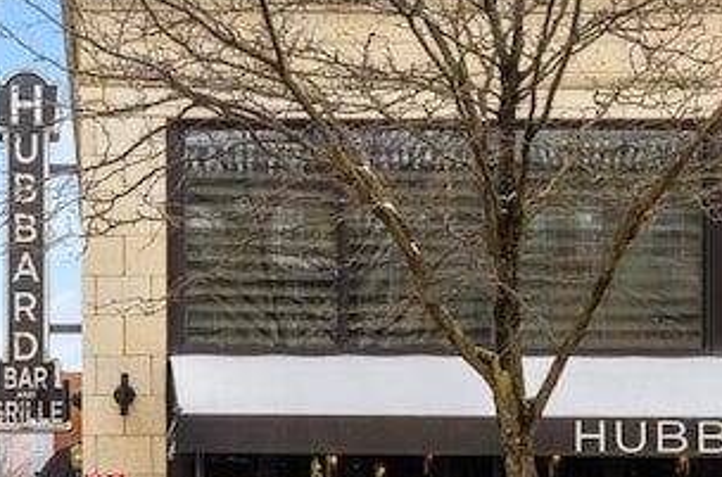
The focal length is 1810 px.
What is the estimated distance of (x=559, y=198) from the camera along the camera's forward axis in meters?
14.9

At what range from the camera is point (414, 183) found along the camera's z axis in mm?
15707

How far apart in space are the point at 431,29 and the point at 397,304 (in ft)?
12.0

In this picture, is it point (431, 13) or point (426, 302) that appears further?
point (431, 13)

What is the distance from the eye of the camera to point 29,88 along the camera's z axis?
1590 centimetres

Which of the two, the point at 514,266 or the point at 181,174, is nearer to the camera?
the point at 514,266

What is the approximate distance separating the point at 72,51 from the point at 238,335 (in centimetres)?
300

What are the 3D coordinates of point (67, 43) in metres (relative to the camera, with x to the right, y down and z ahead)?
(-2.65, -1.76, 16.53)

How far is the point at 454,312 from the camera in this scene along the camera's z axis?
1572 centimetres

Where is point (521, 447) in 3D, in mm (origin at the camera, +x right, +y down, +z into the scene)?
(1085, 1414, 12171)

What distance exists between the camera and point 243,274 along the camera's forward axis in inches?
617

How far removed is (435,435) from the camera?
14193 mm

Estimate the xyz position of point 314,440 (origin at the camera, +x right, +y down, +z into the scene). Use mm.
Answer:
(-362, 1578, 14107)

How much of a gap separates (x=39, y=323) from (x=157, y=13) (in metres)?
2.92

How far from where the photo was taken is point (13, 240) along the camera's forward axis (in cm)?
1581

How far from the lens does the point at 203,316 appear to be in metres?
15.6

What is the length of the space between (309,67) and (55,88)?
7.50ft

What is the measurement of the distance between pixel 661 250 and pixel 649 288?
1.15ft

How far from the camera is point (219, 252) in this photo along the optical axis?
15.7 m

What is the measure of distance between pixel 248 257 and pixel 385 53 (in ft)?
6.94
